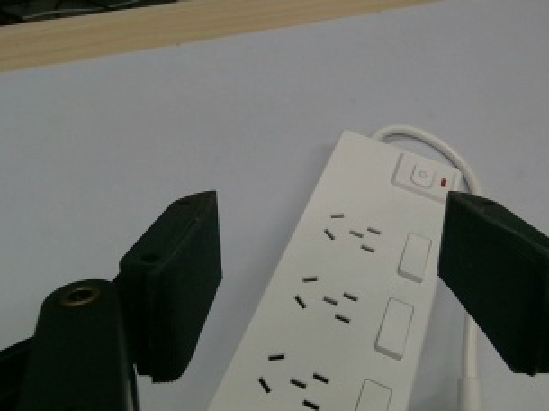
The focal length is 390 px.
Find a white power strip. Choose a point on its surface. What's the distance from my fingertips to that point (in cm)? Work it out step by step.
Where the fingertips would meet: pixel (341, 238), depth ≈ 11.2 cm
White power strip: pixel (321, 374), depth ≈ 18.5 cm
Forward = object depth − fingertip depth = 18.5 − 11.2 = 7.3 cm
Right of the fingertips ≈ -0.3 cm
Down from the fingertips ≈ 6.9 cm
Straight-line distance = √(forward² + right² + down²) = √(7.3² + (-0.3)² + 6.9²) = 10.0 cm
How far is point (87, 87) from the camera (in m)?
0.306
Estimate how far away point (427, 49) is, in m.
0.361
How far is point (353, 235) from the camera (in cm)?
22.6
